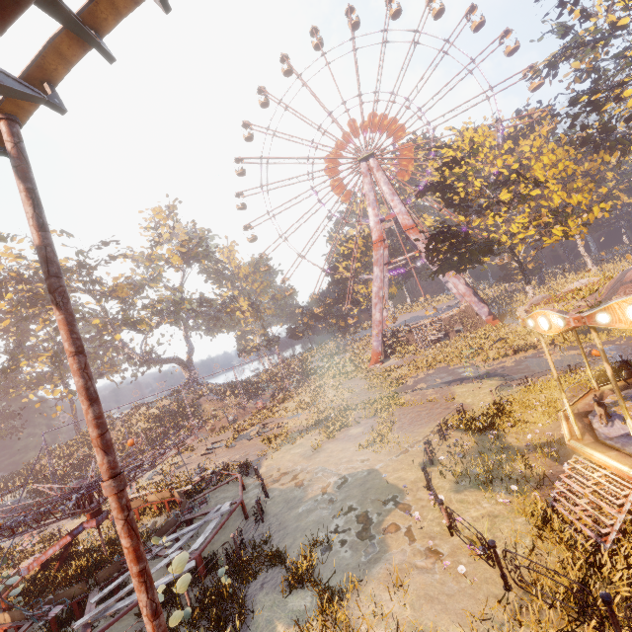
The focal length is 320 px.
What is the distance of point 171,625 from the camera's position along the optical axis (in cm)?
770

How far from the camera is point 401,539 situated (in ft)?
30.3

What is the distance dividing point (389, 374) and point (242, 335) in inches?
2003

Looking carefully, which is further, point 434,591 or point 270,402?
point 270,402

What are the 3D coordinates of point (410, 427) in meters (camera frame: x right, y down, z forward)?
(5.16, 6.08, 17.28)

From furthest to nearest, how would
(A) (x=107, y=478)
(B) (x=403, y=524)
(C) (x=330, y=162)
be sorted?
(C) (x=330, y=162), (B) (x=403, y=524), (A) (x=107, y=478)

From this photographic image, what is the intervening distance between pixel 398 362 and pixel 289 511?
90.1ft

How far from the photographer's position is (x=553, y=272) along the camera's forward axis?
71625 millimetres

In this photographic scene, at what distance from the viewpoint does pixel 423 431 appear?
52.9 feet

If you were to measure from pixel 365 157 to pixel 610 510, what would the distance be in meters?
44.4

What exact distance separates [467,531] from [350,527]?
147 inches

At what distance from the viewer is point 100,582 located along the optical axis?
34.6 feet

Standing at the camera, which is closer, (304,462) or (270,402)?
(304,462)

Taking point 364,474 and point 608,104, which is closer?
point 364,474

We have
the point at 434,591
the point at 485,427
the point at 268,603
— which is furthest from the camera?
the point at 485,427

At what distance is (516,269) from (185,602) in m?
63.7

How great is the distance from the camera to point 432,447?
42.5 feet

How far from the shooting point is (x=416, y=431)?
16.5m

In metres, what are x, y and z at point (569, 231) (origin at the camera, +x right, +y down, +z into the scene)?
(20.23, -6.74, 25.23)

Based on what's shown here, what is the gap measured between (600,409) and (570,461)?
5.75 ft

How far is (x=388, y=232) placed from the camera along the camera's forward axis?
68250 mm

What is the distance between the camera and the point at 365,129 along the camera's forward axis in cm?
4594

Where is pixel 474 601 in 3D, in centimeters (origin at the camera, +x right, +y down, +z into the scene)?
(338, 609, 673)
